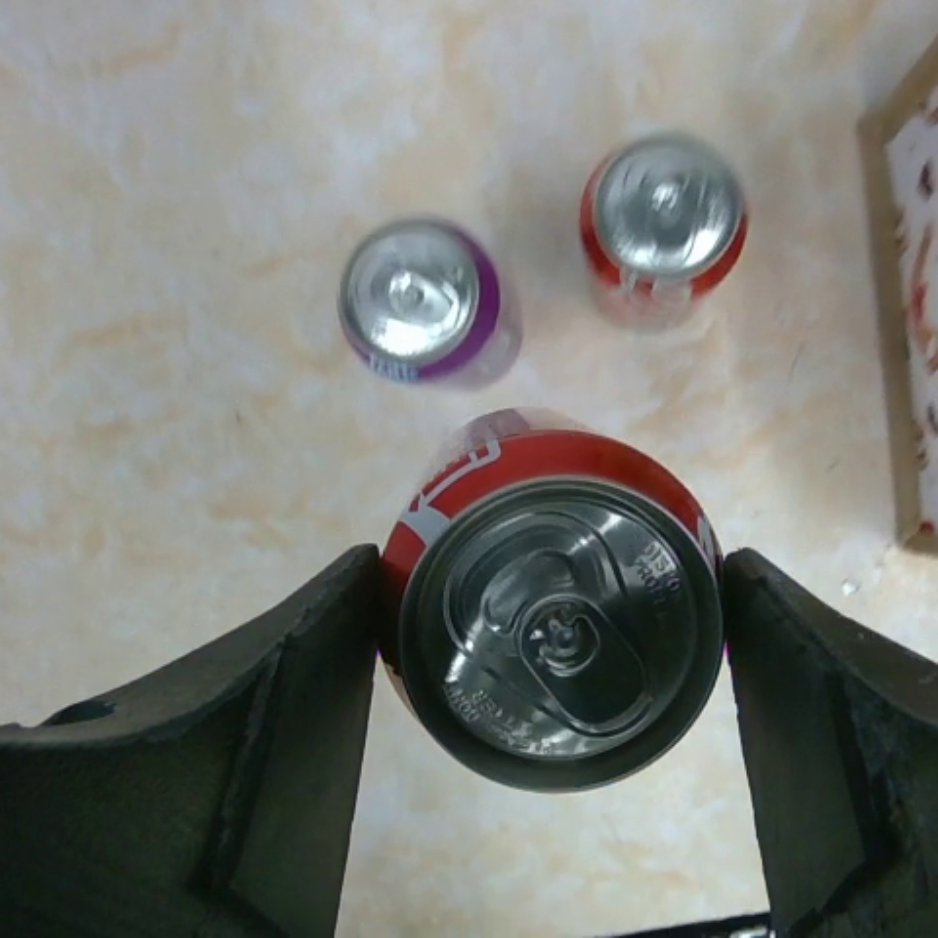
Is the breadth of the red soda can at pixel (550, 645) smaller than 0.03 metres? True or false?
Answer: false
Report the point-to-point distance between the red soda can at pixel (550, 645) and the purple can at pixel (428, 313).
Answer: approximately 0.188 metres
